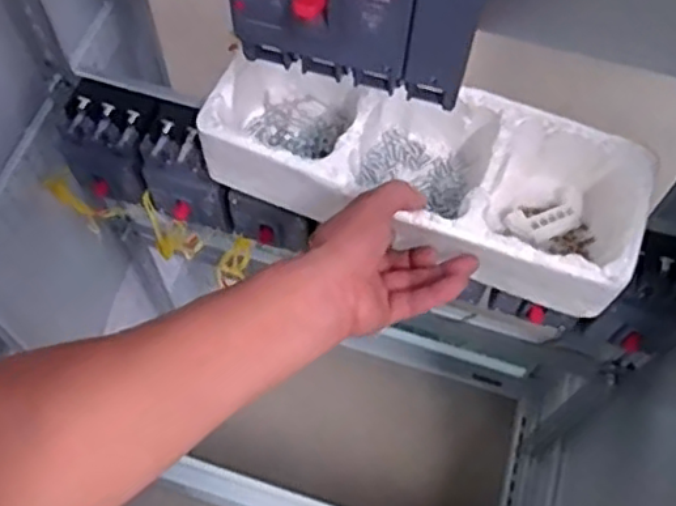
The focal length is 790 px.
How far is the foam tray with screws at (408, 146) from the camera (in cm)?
63.1
